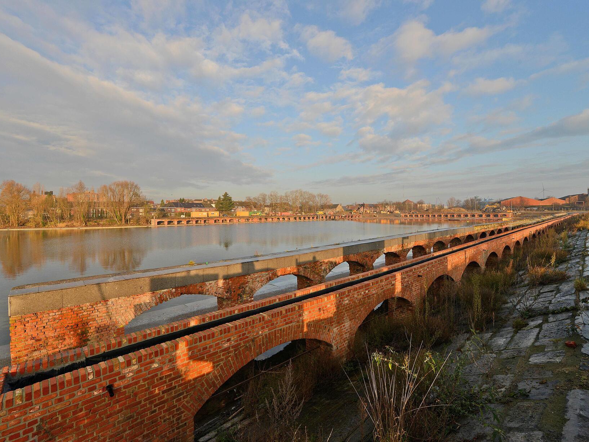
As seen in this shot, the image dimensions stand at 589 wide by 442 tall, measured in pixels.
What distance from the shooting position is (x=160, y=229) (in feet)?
192

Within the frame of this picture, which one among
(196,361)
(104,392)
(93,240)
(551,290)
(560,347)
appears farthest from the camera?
(93,240)

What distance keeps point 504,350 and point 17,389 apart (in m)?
8.06

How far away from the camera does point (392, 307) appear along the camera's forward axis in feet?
27.8

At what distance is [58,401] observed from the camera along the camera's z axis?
283 cm

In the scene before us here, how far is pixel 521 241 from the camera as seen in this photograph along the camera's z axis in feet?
75.7

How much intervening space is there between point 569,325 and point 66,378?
8931mm

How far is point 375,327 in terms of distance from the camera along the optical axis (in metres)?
7.68

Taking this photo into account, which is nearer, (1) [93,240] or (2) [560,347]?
(2) [560,347]

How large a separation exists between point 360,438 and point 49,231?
2611 inches

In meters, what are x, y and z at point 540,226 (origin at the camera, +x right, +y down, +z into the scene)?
(27.37, 0.73, 31.70)

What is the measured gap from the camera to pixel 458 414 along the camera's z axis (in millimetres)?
3710

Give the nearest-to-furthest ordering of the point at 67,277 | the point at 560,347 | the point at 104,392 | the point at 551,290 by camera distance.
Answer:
1. the point at 104,392
2. the point at 560,347
3. the point at 551,290
4. the point at 67,277

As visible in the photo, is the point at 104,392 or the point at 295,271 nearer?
the point at 104,392

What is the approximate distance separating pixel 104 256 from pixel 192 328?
24.7 meters

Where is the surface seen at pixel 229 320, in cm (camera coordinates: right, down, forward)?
(-120, 184, 516)

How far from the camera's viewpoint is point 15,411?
2614 mm

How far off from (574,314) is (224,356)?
26.4 ft

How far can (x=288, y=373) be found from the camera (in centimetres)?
409

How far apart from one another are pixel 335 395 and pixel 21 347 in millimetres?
6317

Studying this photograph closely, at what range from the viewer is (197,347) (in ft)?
12.5

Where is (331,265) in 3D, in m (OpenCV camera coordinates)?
(1.62, 1.95, 12.23)

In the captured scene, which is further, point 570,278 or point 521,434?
point 570,278
